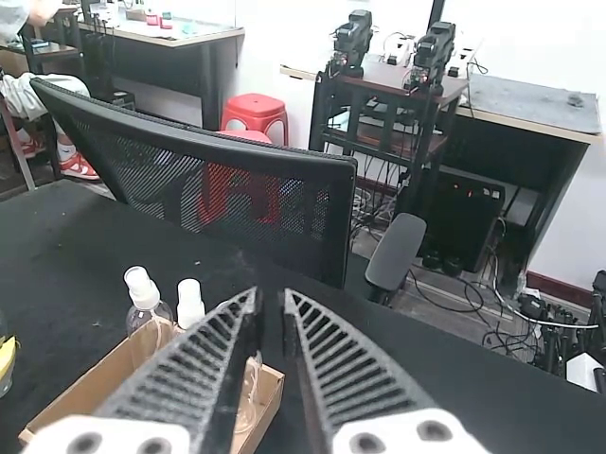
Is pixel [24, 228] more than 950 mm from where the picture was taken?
No

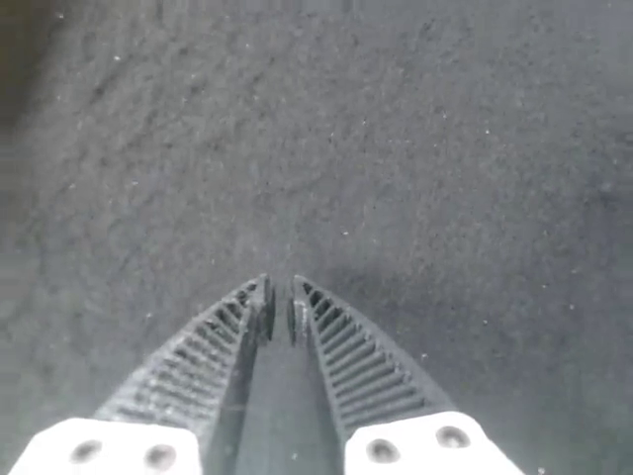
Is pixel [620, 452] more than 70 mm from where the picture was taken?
Yes

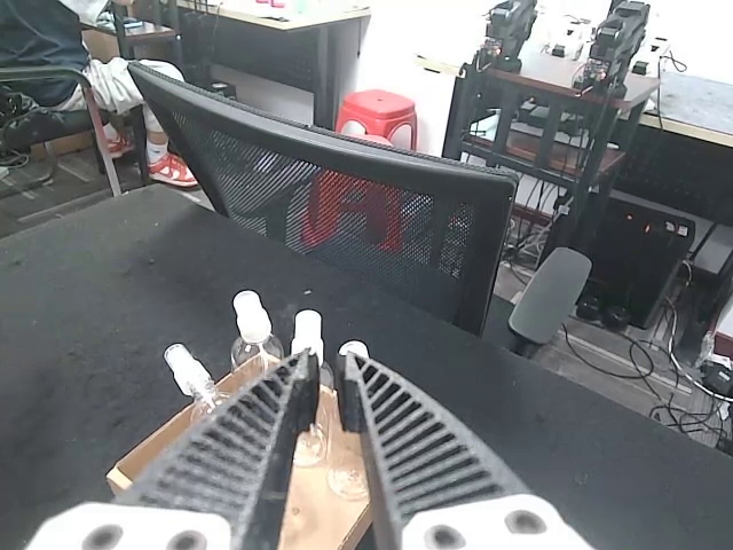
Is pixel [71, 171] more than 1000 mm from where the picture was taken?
Yes

